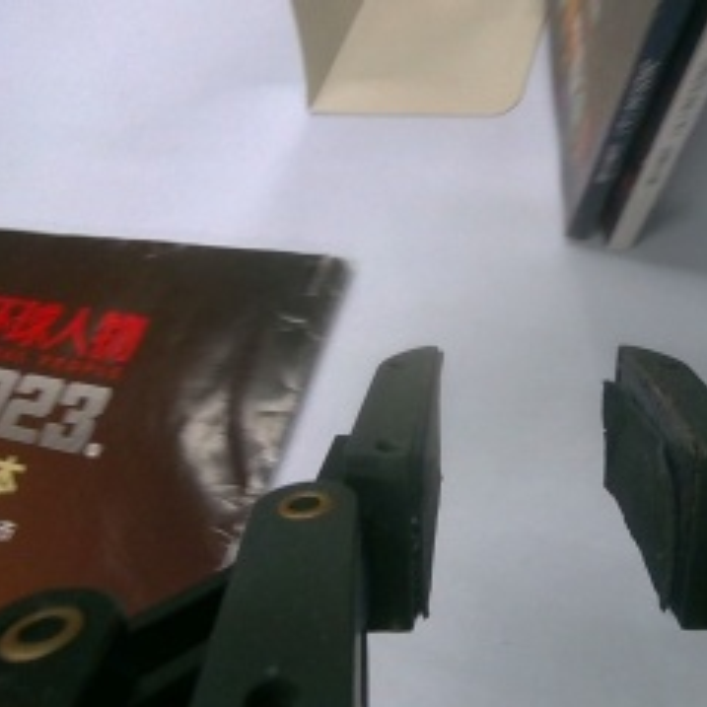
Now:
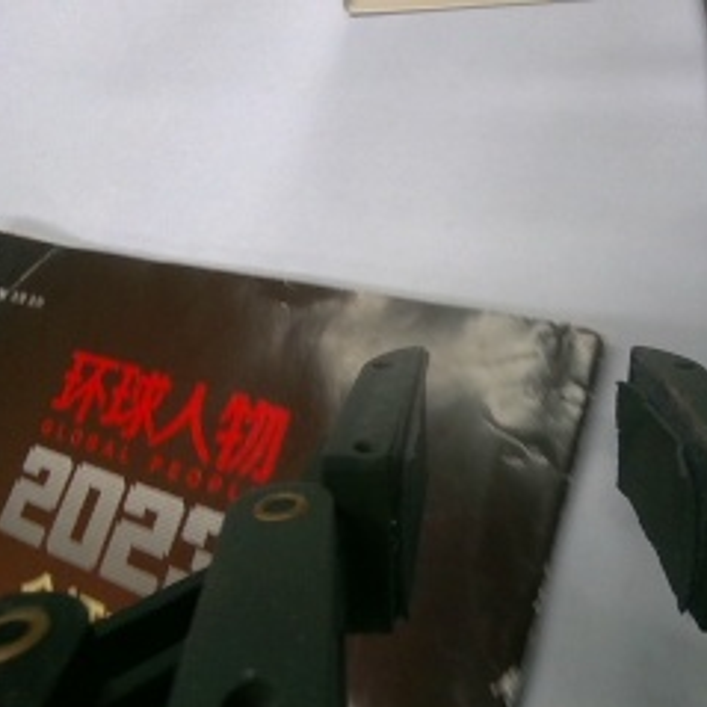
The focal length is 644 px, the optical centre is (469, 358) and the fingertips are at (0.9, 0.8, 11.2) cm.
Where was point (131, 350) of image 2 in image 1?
[32, 291]
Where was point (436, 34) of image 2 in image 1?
[375, 134]
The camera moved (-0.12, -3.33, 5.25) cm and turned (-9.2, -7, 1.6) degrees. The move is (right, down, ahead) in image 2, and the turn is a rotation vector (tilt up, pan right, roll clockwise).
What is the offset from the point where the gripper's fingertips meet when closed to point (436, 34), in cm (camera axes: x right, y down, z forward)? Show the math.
In image 1: (375, 134)
Lens distortion: small, but there's too little parallax to triangulate reliably
Depth ≈ 17.6 cm
Right of the camera = (x - centre x) * depth / focal length = (436 - 469) * 17.6 / 644 = -0.9 cm
Down from the camera = (y - centre y) * depth / focal length = (34 - 358) * 17.6 / 644 = -8.9 cm
From the fingertips = (right, down, depth) - fingertips = (-0.9, -8.9, 17.6) - (0.9, 0.8, 11.2) = (-1.8, -9.7, 6.4) cm
If I closed now, would that point be between the fingertips? no
